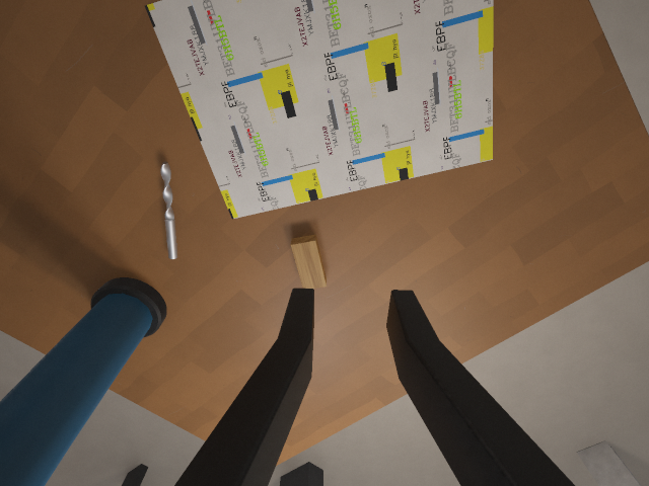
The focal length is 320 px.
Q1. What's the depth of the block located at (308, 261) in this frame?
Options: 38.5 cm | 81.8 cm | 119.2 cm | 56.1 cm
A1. 38.5 cm

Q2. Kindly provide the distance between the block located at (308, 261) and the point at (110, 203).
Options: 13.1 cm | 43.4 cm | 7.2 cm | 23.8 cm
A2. 23.8 cm

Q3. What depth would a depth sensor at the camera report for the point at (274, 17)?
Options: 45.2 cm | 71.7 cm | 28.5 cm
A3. 28.5 cm

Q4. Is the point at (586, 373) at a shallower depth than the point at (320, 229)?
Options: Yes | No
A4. No

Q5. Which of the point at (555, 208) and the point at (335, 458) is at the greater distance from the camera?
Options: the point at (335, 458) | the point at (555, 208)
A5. the point at (335, 458)

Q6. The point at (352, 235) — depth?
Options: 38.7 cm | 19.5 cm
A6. 38.7 cm

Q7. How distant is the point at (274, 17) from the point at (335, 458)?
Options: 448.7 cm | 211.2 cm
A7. 211.2 cm

